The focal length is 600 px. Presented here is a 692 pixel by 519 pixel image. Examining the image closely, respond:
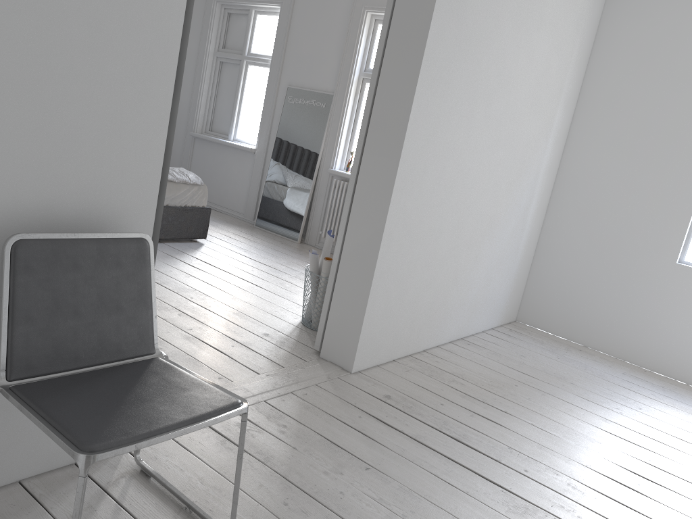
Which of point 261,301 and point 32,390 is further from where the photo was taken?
point 261,301

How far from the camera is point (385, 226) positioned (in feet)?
9.79

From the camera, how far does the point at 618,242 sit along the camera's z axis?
14.6 ft

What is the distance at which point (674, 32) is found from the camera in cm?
419

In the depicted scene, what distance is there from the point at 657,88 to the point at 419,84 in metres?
2.37

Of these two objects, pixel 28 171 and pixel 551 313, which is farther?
pixel 551 313

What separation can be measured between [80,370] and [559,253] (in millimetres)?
3942

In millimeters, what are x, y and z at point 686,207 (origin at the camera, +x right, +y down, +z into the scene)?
(2377, -351, 4187)

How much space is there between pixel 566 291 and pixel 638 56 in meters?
1.80

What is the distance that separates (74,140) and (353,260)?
170cm

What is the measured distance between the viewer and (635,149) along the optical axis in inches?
172

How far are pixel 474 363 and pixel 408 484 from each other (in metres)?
1.58

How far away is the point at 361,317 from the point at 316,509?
125cm

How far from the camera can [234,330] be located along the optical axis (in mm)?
3386

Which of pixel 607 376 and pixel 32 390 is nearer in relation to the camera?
pixel 32 390

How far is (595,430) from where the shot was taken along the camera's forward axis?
3087 millimetres

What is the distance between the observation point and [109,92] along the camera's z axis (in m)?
1.67

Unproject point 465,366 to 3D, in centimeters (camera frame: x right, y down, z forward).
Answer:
(72, 66, 361)

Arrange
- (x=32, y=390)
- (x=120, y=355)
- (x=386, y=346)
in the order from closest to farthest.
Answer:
(x=32, y=390), (x=120, y=355), (x=386, y=346)

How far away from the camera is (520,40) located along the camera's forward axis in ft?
11.7

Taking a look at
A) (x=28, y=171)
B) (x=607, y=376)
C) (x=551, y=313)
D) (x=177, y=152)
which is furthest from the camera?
(x=177, y=152)

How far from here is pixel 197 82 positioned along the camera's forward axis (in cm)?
722

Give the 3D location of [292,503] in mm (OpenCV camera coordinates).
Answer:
(-174, 807, 1969)
